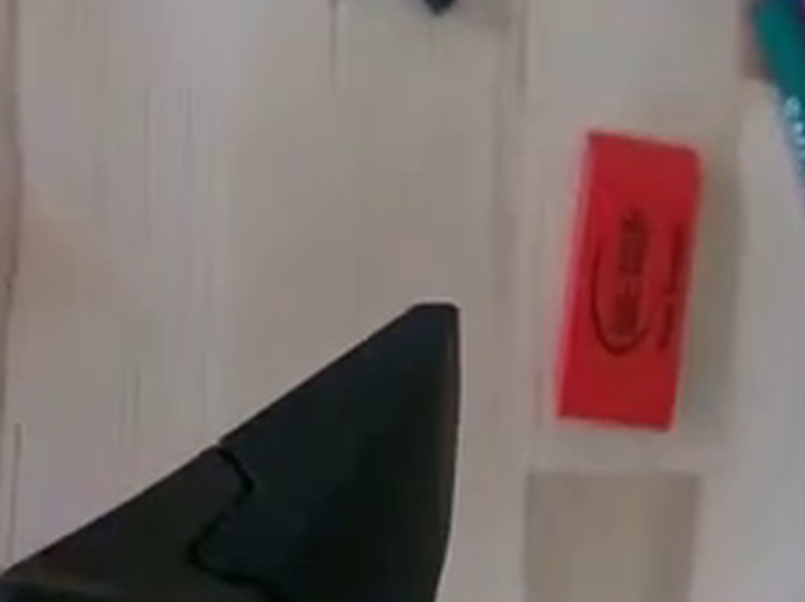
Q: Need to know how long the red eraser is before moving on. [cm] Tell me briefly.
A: That's around 4.8 centimetres.
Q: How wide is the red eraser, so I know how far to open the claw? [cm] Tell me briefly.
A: 2.0 centimetres
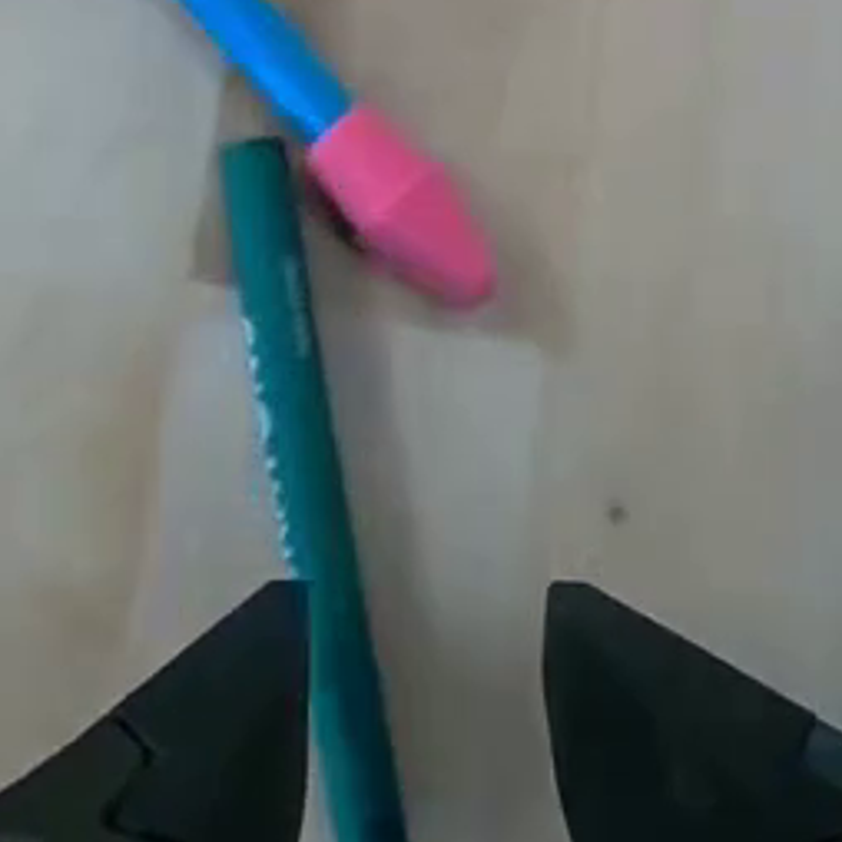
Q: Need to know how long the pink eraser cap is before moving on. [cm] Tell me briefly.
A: That's around 2.6 centimetres.
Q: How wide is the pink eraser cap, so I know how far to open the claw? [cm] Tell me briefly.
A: 1.2 centimetres
